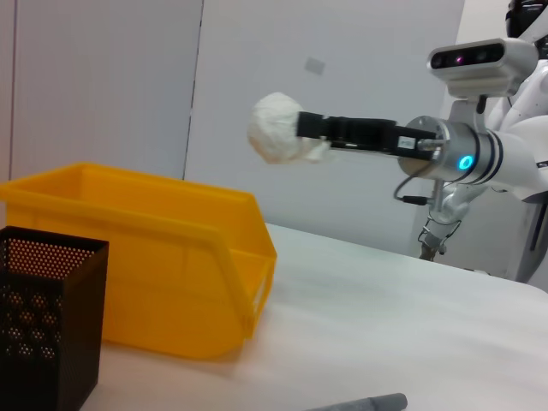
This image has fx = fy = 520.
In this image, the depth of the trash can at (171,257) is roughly 40.5cm.
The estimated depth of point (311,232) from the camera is 89.9cm.
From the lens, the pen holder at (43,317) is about 29.9cm away.
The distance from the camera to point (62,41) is 56.5cm.
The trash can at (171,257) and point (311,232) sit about 51.6cm from each other.
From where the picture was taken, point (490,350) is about 54.2cm away.
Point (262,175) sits 90.0cm from the camera.
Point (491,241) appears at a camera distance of 234.9cm.
